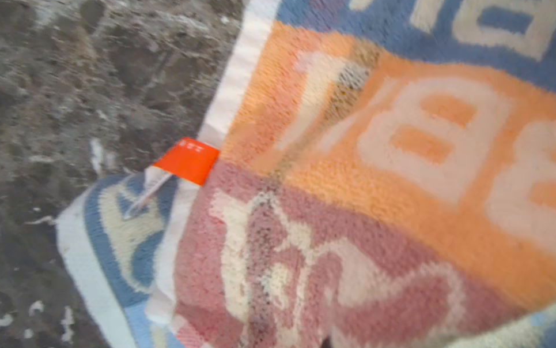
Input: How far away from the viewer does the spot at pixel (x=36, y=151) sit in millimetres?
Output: It's 243 millimetres away.
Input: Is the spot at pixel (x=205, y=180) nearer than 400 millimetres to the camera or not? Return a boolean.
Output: True
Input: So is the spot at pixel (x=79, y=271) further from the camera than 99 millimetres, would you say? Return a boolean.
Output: True
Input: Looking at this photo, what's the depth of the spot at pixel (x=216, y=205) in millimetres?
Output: Approximately 159 millimetres.
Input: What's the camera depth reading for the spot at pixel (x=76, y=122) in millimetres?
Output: Roughly 227 millimetres from the viewpoint.
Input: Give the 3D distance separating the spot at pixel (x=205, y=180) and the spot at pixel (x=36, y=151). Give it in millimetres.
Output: I'd say 129 millimetres.
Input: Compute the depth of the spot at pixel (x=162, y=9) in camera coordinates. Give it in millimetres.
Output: About 192 millimetres.
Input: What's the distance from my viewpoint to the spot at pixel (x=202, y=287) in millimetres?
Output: It's about 159 millimetres away.
